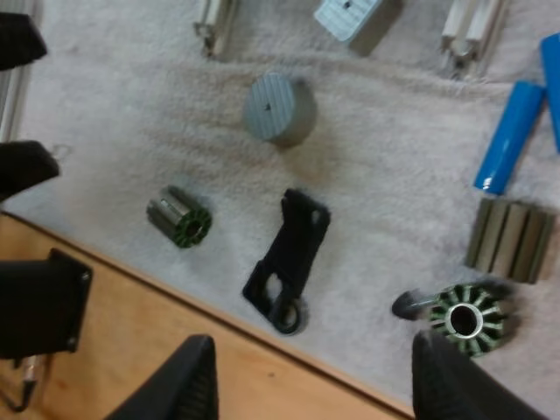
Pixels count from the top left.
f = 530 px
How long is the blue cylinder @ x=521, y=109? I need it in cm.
6.5 centimetres

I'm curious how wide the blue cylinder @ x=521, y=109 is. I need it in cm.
1.7 centimetres

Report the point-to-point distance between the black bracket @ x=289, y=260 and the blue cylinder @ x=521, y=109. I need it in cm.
18.4 centimetres

